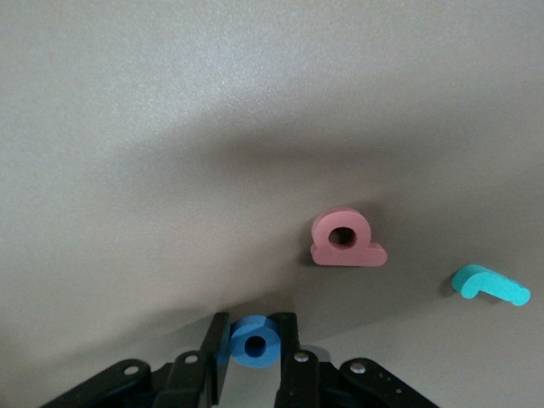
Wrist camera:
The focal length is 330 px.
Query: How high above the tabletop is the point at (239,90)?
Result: 0 mm
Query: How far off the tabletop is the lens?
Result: 137 mm
